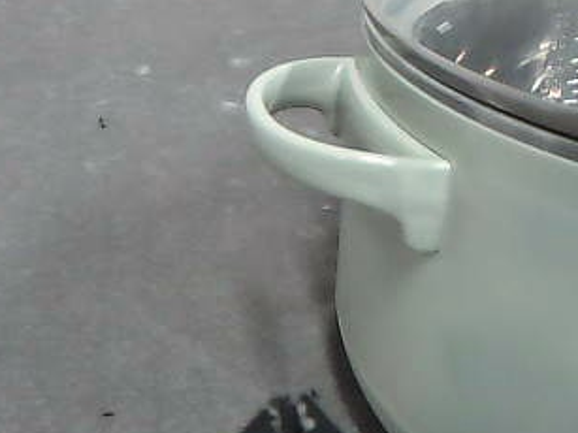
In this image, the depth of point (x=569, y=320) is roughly 19 cm.
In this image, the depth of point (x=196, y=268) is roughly 38 cm.
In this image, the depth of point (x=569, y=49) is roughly 33 cm.
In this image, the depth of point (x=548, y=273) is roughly 19 cm.
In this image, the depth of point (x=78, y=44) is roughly 62 cm.
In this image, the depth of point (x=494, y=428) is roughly 22 cm.
